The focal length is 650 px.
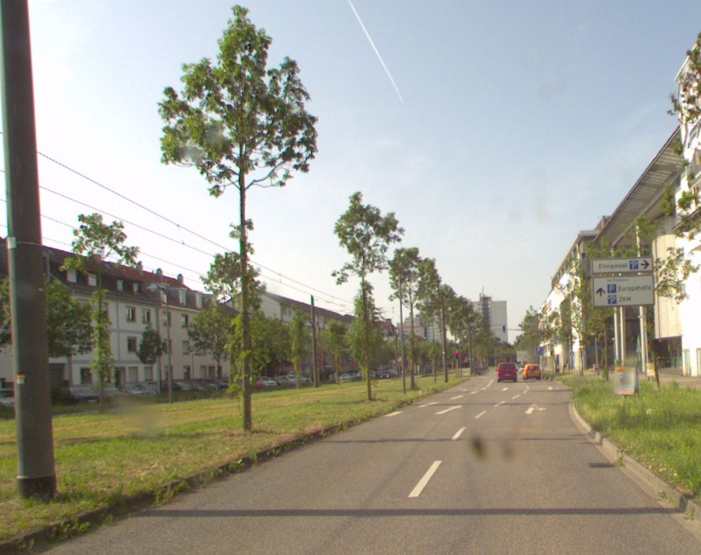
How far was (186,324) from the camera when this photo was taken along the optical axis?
274 feet

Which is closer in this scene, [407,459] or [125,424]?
[407,459]

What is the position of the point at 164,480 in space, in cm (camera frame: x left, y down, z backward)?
(226, 256, -876)

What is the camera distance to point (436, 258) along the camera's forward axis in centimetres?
3910

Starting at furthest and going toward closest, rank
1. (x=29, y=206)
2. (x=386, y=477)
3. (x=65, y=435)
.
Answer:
1. (x=65, y=435)
2. (x=386, y=477)
3. (x=29, y=206)

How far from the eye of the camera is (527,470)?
898 centimetres

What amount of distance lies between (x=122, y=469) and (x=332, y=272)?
18.4 m

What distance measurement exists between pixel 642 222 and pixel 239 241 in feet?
56.7

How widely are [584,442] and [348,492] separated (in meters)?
6.19

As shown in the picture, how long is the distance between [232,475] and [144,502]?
2.03 meters

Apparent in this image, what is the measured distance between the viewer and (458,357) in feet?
243

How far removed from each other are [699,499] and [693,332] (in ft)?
152

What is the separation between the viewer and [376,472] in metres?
9.65

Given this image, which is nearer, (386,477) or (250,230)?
(386,477)

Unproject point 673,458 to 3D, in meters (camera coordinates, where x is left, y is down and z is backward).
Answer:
(-3.81, 2.09, -6.96)

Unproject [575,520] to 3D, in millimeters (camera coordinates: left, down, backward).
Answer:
(-2222, 2357, -5958)

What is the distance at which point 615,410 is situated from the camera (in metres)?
14.4

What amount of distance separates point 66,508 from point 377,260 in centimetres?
2196

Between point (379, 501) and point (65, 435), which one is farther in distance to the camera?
point (65, 435)

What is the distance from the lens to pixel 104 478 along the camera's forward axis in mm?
9261

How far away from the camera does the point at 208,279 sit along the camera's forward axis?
138ft

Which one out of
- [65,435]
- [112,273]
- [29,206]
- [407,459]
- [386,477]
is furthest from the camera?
[112,273]

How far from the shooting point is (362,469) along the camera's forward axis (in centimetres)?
980
